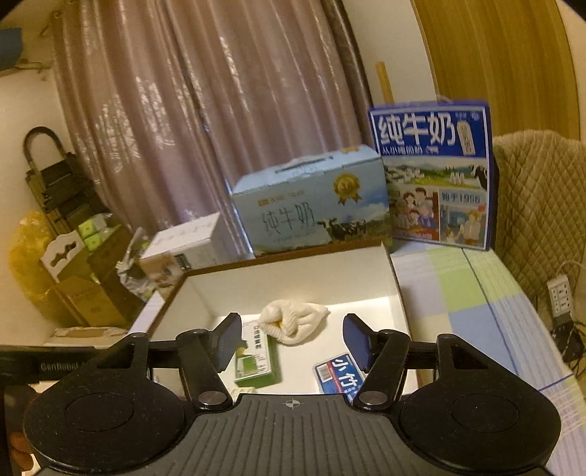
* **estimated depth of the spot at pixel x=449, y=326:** 35.1 centimeters
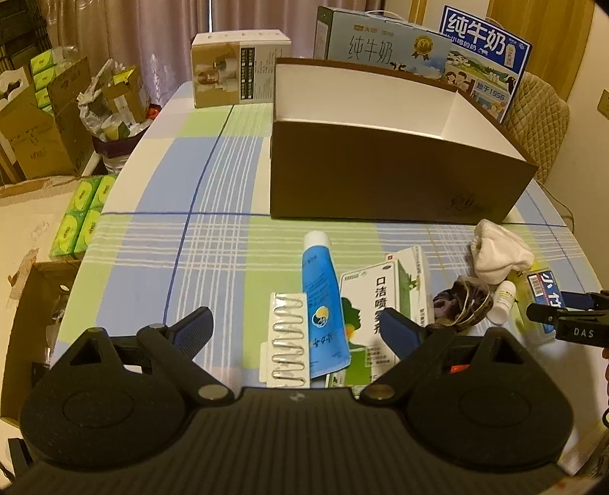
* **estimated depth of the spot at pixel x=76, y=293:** 22.9 centimeters
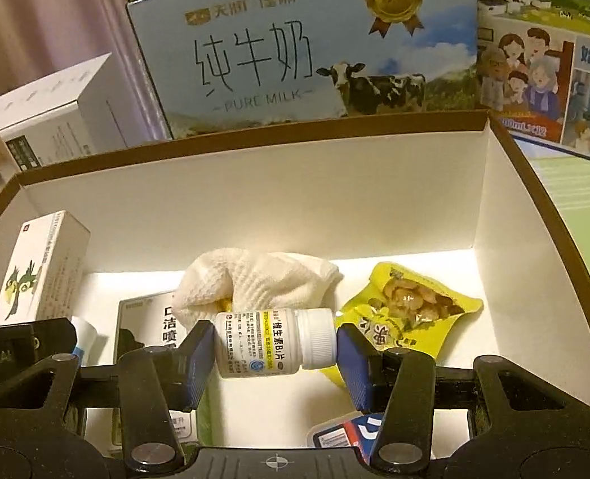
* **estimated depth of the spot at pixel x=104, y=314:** 31.4 centimeters
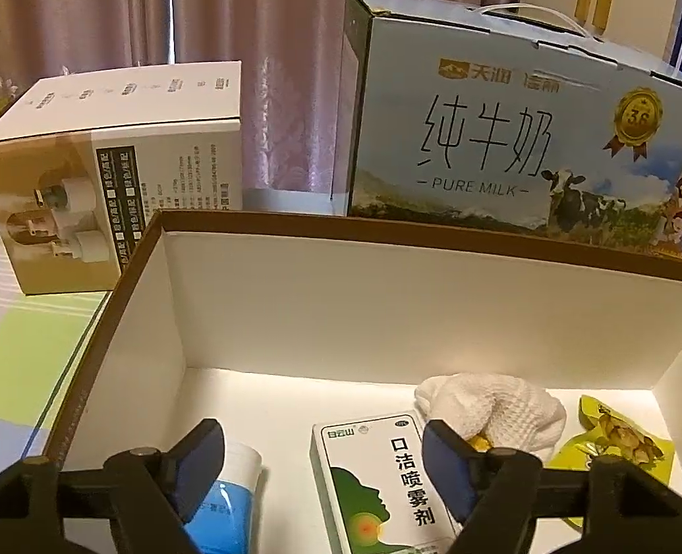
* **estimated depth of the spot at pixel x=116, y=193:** 29.3 centimeters
